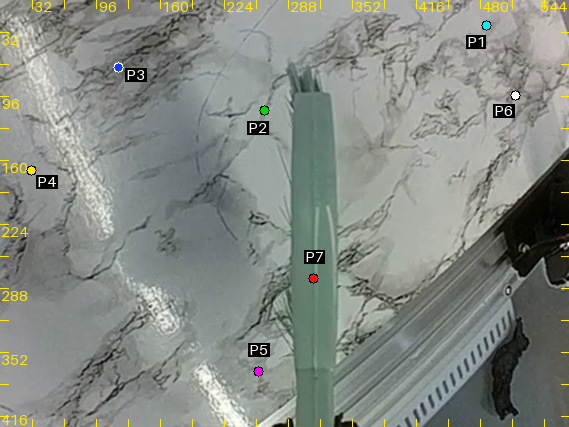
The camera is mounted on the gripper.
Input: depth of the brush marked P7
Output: approximately 0.093 meters
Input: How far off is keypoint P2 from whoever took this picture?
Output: approximately 0.296 meters
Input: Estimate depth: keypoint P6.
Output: approximately 0.421 meters
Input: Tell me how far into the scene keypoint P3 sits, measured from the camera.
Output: approximately 0.251 meters
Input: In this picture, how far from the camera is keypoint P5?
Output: approximately 0.303 meters
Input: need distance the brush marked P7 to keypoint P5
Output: approximately 0.232 meters
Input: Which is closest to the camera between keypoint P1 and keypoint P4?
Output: keypoint P4
